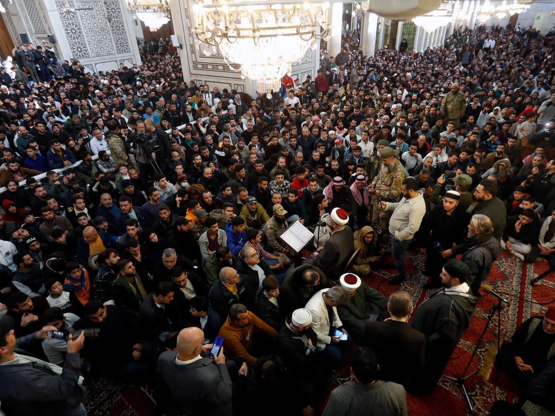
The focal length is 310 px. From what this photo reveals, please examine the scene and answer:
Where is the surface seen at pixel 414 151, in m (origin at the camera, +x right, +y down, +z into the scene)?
(2.44, -1.01, 5.52)

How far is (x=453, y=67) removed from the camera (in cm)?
1454

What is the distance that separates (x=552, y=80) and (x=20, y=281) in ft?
50.8

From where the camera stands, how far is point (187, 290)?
3062 millimetres

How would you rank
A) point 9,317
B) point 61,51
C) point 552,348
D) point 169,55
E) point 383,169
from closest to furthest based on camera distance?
point 9,317 < point 552,348 < point 383,169 < point 61,51 < point 169,55

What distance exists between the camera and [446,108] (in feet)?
24.8

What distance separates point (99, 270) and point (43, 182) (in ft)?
9.26

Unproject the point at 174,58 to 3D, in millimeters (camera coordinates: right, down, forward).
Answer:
(-5860, -8496, 17313)

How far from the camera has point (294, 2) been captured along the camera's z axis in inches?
50.7

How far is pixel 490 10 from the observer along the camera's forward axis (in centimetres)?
1448

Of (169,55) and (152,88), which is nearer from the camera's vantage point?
(152,88)

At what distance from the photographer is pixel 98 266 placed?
131 inches

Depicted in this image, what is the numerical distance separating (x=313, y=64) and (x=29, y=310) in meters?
13.3

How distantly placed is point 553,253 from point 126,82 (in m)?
15.1

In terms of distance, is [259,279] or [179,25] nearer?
[259,279]

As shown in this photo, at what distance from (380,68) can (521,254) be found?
41.6 feet

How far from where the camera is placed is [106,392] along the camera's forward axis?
9.65 ft

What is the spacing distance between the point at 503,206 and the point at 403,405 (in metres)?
2.81

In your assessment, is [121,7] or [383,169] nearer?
[383,169]

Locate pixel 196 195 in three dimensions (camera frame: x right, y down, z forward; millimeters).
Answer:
(-1156, -178, 4337)

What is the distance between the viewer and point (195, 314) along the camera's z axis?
2715mm

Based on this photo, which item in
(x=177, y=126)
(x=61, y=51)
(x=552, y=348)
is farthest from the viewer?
(x=61, y=51)

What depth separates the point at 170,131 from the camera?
22.7 feet
